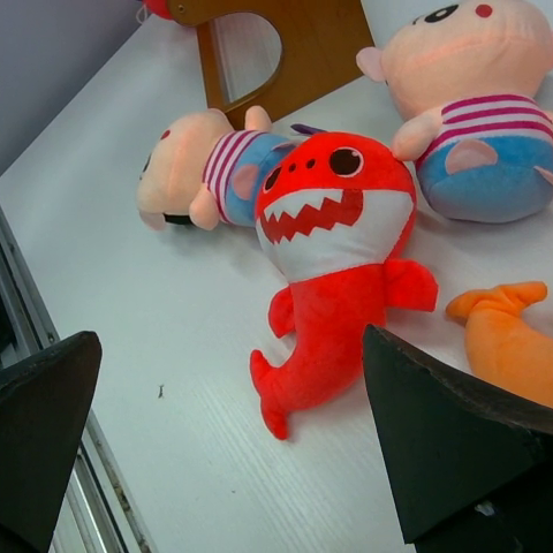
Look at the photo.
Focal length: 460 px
1. If the hand keeps moving straight where it points, how far until the fingertips are level with the red shark at (336, 210)? Tell me briefly.
Estimated 14.1 centimetres.
2. Where does the red shark at (336, 210) sit laterally compared with the fingertips? Tell me briefly.
6.5 centimetres to the right or so.
